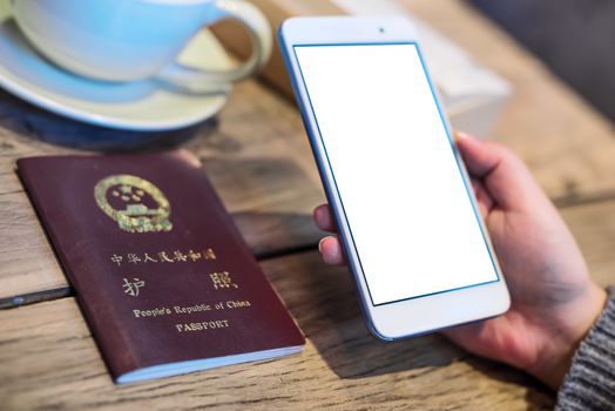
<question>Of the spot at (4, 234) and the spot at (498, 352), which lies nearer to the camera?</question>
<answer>the spot at (4, 234)</answer>
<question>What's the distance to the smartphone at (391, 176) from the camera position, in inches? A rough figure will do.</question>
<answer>approx. 21 in</answer>
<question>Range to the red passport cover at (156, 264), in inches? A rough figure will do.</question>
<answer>approx. 19 in</answer>
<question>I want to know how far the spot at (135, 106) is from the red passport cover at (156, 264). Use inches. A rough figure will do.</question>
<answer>approx. 4 in</answer>
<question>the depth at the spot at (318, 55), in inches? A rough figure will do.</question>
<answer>approx. 21 in</answer>
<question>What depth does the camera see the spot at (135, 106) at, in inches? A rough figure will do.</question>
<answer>approx. 22 in</answer>
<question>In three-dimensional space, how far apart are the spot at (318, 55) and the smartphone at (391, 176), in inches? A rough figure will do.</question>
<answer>approx. 3 in</answer>
